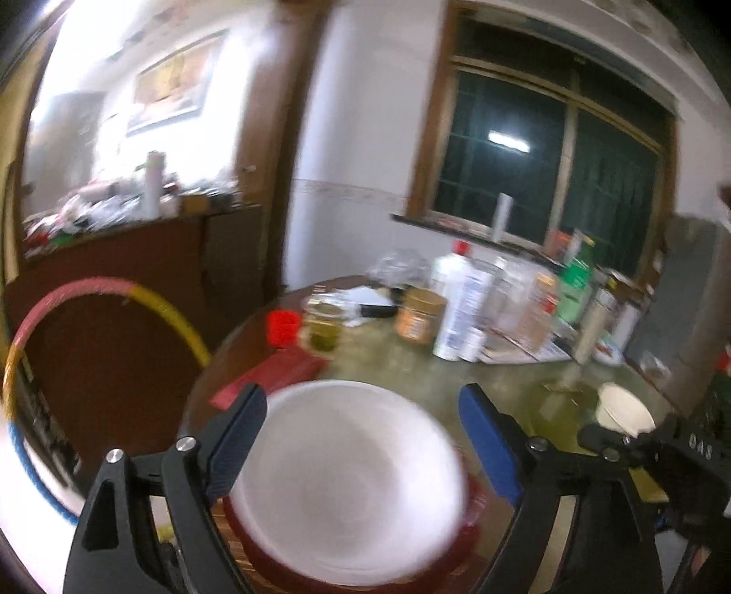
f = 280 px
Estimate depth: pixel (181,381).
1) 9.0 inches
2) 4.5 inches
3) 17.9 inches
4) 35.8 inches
4

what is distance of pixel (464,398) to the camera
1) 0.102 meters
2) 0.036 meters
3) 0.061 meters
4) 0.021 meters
1

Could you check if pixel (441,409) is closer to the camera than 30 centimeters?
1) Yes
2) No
2

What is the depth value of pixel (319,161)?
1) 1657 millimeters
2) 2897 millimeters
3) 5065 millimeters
1

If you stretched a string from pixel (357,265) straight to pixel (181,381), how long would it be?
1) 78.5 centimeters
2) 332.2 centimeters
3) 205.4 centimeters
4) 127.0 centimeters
4

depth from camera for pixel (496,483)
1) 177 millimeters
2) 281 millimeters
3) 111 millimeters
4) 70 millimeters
4

